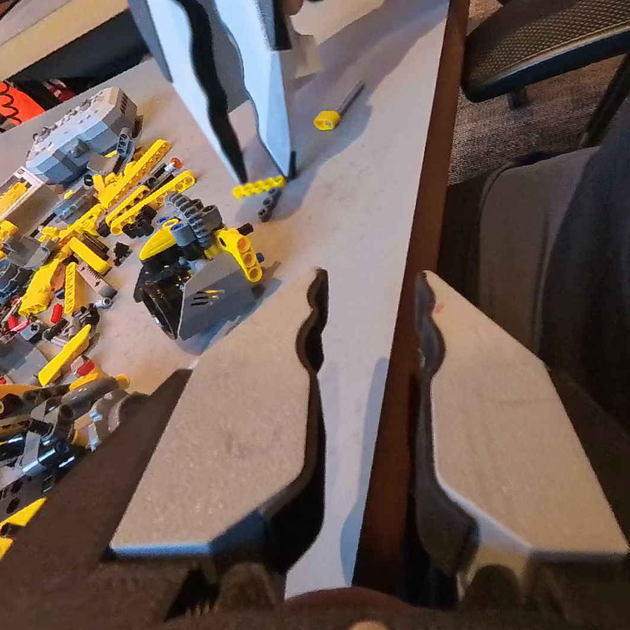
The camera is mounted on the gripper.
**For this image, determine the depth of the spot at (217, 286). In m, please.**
0.222 metres

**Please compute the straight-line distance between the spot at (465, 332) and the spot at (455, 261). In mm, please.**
193 millimetres

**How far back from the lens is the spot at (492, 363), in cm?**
9.1 centimetres

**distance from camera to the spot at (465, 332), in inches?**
4.0 inches

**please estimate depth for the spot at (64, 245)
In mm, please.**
383 millimetres

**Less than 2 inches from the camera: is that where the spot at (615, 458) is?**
no

